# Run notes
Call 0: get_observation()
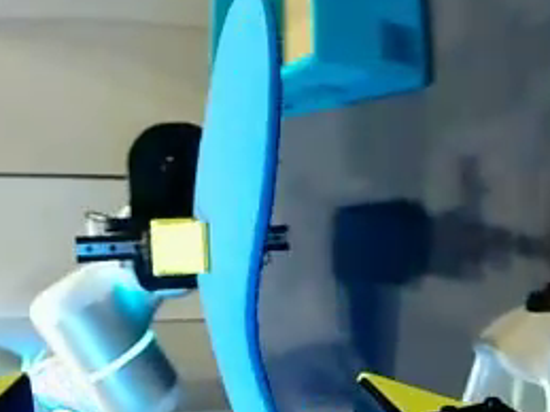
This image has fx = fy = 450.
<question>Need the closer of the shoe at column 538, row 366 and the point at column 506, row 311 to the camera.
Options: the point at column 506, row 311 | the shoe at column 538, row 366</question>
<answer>the shoe at column 538, row 366</answer>
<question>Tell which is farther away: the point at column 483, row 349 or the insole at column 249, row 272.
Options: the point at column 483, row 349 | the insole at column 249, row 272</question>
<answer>the point at column 483, row 349</answer>
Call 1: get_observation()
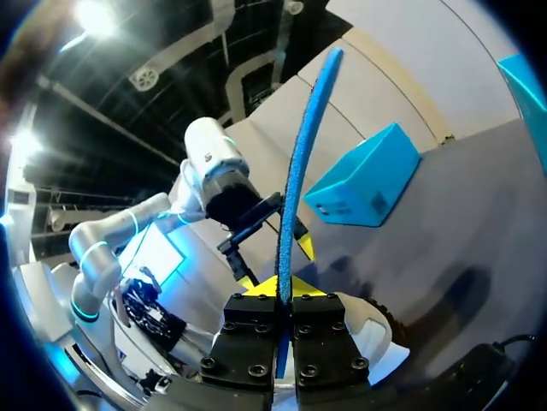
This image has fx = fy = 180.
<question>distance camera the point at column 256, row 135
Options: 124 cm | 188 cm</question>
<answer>188 cm</answer>
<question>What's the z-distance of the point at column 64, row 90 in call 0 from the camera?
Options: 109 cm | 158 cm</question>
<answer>158 cm</answer>
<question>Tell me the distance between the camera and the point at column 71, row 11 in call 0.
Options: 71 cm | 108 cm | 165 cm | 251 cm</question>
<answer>165 cm</answer>
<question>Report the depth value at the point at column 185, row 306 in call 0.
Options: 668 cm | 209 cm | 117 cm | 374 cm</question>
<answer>209 cm</answer>
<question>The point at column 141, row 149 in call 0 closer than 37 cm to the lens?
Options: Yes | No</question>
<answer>Yes</answer>
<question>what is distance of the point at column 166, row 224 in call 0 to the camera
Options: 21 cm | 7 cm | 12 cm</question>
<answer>21 cm</answer>
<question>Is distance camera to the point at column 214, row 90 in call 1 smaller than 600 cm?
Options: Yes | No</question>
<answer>Yes</answer>
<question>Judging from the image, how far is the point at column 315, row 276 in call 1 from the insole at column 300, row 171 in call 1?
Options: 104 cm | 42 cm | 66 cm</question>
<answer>42 cm</answer>
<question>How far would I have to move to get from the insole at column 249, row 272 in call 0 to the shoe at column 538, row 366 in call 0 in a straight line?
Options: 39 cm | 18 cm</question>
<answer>18 cm</answer>
